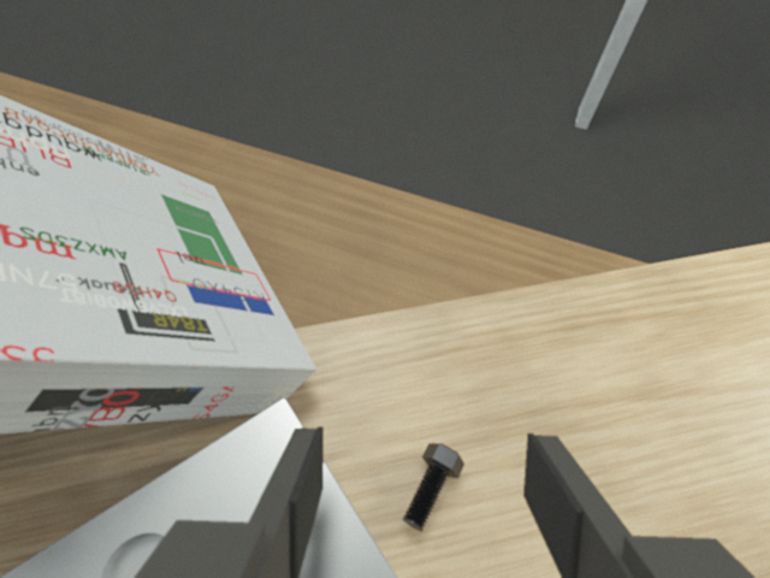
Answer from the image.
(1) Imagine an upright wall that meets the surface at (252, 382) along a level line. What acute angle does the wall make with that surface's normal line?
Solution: about 90°
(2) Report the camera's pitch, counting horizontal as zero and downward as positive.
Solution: about 57°
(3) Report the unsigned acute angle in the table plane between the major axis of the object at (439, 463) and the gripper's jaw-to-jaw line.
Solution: about 62°
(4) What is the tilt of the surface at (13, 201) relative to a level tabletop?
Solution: about 51°
